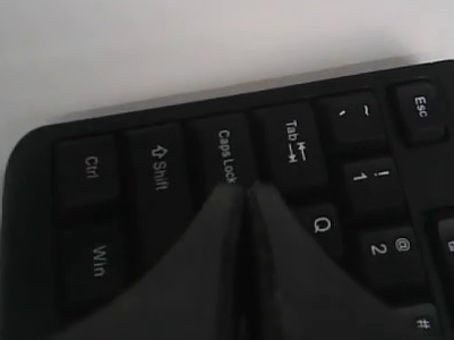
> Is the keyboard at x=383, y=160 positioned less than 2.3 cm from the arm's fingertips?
No
